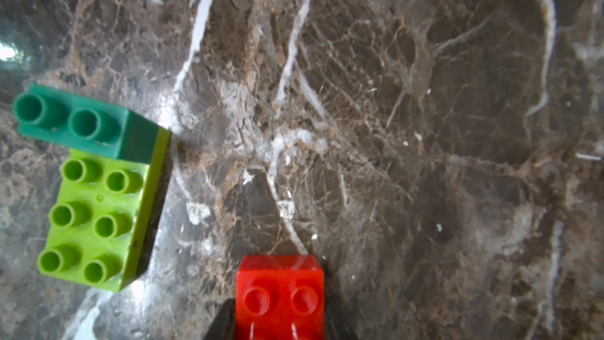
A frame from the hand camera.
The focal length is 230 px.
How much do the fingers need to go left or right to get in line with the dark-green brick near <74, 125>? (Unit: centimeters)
My estimate is 6.1 centimeters to the left.
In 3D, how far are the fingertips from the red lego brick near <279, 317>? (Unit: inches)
Around 0.7 inches, I'd say.
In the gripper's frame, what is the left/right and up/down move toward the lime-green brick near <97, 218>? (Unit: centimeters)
Shift 6.9 centimeters to the left and 3.9 centimeters up.
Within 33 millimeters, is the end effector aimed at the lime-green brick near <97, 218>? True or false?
False.
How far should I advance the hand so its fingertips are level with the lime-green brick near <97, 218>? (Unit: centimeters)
0.6 centimeters from the fingertips.
